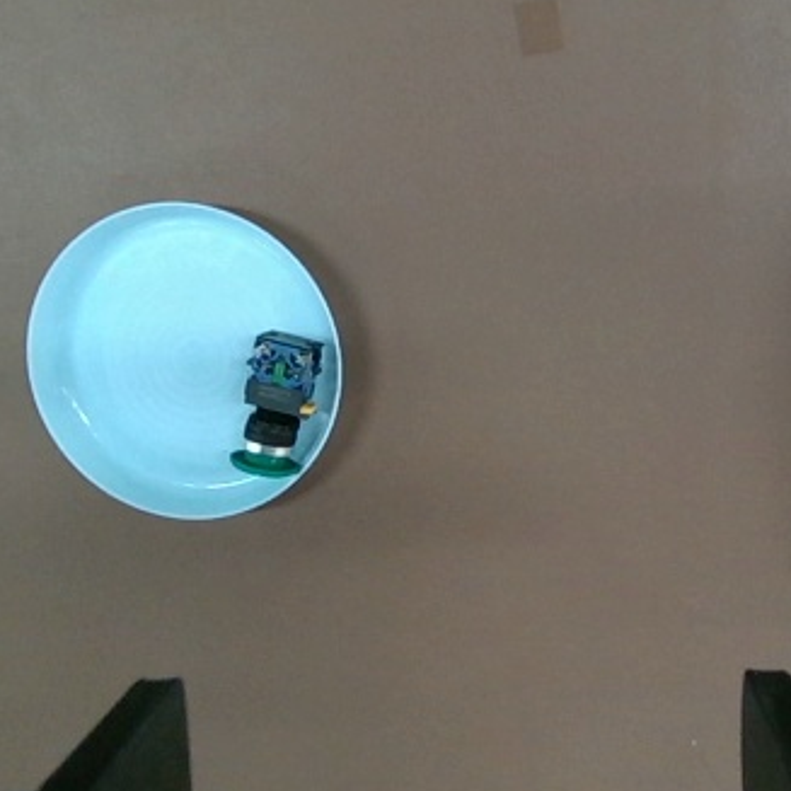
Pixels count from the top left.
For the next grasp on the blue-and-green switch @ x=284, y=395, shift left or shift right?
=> The answer is left.
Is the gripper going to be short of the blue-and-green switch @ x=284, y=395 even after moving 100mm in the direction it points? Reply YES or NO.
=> YES
